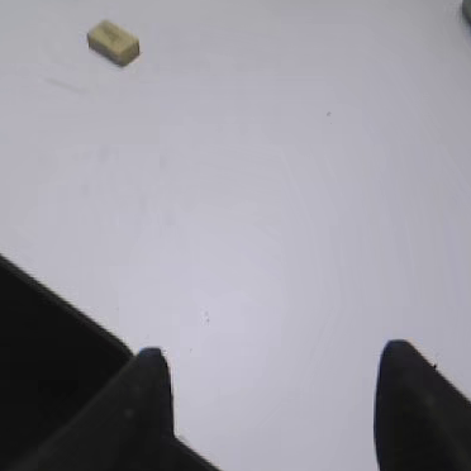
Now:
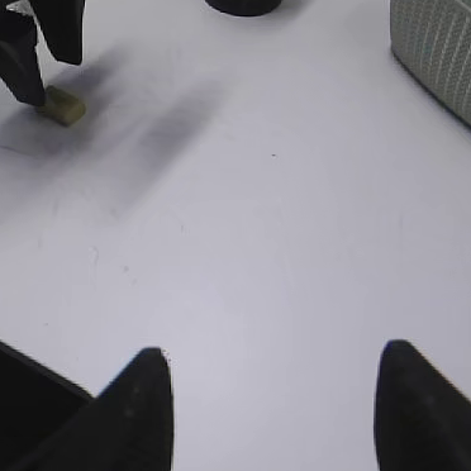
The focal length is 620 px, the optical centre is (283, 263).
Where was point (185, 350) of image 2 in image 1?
[225, 308]
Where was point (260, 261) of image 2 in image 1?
[307, 224]
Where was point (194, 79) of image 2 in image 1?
[252, 27]
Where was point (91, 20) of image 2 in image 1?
out of view
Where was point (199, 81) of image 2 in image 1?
[257, 30]
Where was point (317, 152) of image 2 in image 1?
[374, 115]
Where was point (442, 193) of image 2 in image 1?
out of view
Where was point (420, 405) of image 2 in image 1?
on the gripper
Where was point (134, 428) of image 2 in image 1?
on the gripper
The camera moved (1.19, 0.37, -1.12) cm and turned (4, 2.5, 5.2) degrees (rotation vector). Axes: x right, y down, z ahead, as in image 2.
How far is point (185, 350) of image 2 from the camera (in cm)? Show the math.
Match in image 1: (225, 308)
Lens distortion: small
Without the rotation = (225, 308) rotated by (-4, -2.5, -5.2) degrees = (203, 358)
Disparity in x = 203 - 185 = 18 px
Pixels from centre = 203 - 283 = -80 px
Depth = (focal length * move right - pixels from centre * move ahead) / disparity = (620 * 1.19 - (-80) * (-1.12)) / 18 = (737.8 - 89.6) / 18 = 648.2 / 18 = 36.0 cm
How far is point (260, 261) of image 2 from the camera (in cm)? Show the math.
Match in image 1: (307, 224)
Lens distortion: small
Without the rotation = (307, 224) rotated by (-4, -2.5, -5.2) degrees = (278, 267)
Disparity in x = 278 - 260 = 18 px
Pixels from centre = 278 - 283 = -5 px
Depth = (focal length * move right - pixels from centre * move ahead) / disparity = (620 * 1.19 - (-5) * (-1.12)) / 18 = (737.8 - 5.6) / 18 = 732.2 / 18 = 40.7 cm
